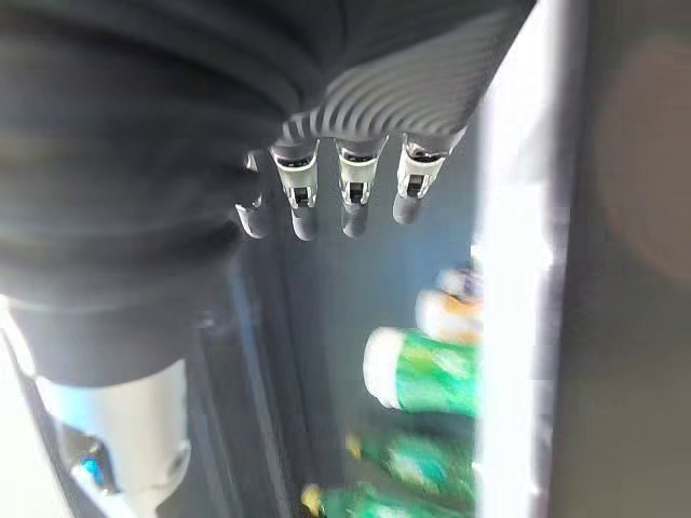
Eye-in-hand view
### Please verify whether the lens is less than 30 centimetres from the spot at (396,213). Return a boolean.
True

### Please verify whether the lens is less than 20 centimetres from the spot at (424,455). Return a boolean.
False

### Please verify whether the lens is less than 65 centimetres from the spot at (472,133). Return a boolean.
True

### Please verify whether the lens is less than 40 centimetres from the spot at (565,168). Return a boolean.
True

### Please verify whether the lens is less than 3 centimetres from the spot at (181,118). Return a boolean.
False

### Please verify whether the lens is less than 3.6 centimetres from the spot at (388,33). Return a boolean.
False

